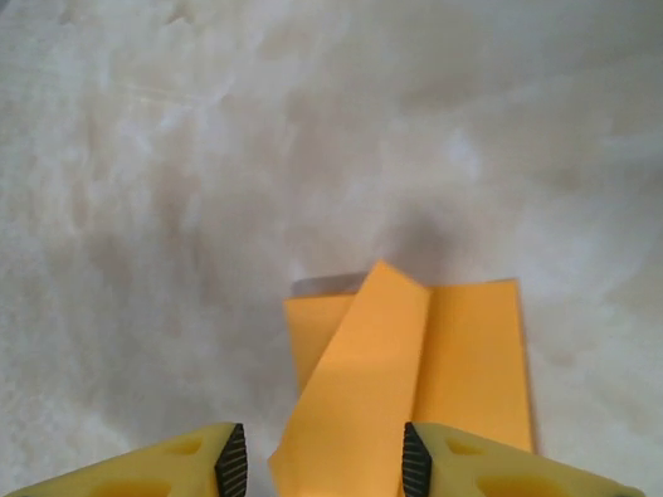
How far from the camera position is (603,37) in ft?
0.42

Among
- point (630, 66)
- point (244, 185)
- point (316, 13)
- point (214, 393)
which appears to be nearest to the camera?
point (630, 66)

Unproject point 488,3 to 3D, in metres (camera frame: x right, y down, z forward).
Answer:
(0.047, -0.073, 0.149)

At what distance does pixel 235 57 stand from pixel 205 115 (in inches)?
1.37

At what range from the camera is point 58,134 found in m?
0.39

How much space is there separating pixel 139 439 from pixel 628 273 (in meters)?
0.31

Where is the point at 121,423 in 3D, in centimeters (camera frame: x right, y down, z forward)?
(-14.8, 12.3, 34.1)

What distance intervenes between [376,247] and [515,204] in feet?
0.17

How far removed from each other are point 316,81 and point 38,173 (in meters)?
0.34

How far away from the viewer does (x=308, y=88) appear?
0.20 m

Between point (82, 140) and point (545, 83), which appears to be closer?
point (545, 83)

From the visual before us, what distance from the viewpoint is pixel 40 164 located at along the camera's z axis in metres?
0.42

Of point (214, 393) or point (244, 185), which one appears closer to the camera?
point (244, 185)

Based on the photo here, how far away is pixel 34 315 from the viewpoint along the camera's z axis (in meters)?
0.46

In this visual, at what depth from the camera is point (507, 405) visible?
0.495ft

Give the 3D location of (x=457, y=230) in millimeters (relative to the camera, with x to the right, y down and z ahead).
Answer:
(40, -6, 160)

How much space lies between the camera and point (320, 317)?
0.651 ft

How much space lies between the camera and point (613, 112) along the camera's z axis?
0.423ft

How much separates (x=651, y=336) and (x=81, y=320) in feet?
1.23

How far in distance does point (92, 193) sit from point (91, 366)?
132 mm

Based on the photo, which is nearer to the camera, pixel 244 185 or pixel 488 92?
pixel 488 92

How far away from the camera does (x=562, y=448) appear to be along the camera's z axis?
0.463 ft

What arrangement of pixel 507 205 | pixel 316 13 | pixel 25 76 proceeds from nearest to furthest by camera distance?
pixel 507 205 < pixel 316 13 < pixel 25 76
